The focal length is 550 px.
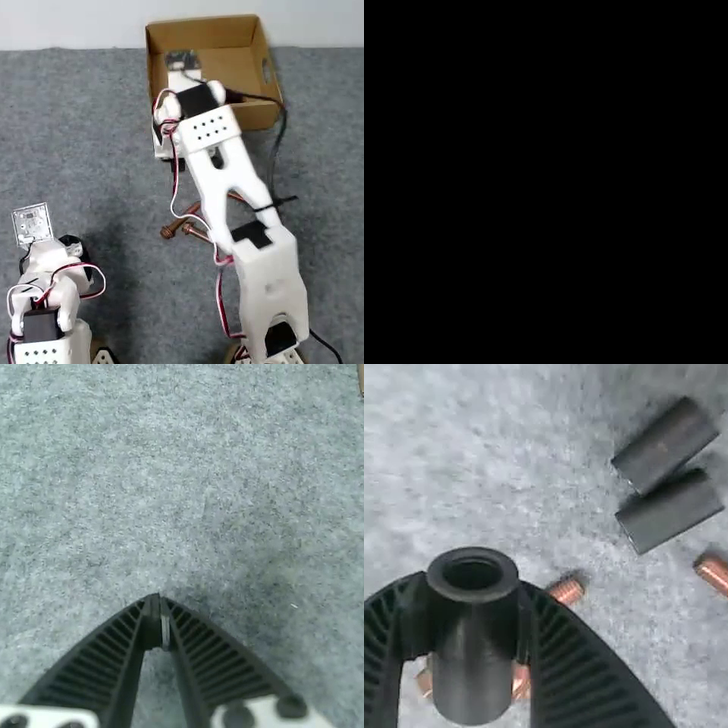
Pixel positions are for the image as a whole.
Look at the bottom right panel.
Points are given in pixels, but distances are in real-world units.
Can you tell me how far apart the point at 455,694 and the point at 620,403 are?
121 mm

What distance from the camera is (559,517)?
0.212 meters

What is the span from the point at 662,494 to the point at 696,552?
0.033 m

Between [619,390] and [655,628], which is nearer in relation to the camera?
[619,390]

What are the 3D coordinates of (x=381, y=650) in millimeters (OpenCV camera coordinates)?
(-31, 20, 103)

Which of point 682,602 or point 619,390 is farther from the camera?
point 682,602

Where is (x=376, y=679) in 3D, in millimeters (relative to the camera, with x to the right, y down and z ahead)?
(-30, 23, 97)

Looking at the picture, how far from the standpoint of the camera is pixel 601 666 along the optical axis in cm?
10.2

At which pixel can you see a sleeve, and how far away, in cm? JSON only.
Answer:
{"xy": [472, 664], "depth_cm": 12.1}

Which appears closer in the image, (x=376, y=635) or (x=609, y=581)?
(x=376, y=635)

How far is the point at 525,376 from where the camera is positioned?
0.641 ft

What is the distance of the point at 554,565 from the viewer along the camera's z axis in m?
0.218

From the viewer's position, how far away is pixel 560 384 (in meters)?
0.196

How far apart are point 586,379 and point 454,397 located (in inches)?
1.91

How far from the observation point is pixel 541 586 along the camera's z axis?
220 millimetres

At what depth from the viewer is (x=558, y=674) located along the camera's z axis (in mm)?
101

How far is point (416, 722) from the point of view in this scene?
240 millimetres
